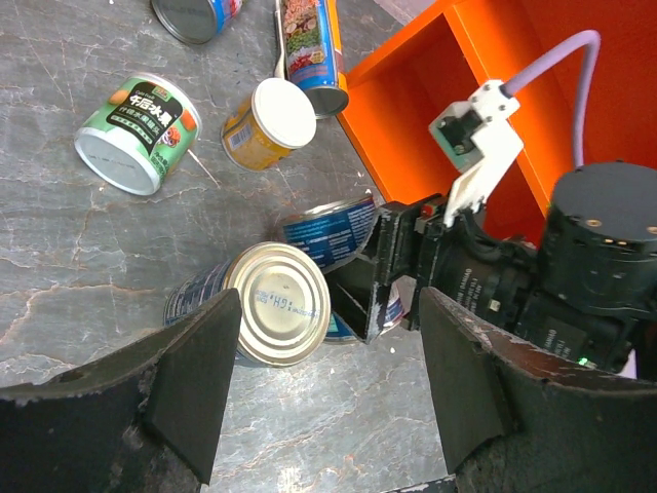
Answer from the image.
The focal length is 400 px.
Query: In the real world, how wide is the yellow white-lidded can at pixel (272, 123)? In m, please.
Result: 0.061
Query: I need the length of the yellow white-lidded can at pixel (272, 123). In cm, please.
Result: 9.3
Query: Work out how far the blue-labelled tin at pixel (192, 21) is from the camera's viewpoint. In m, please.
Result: 0.370
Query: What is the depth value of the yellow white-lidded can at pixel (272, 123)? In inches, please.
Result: 13.8
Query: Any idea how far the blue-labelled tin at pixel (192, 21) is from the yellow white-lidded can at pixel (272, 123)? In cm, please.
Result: 13.0
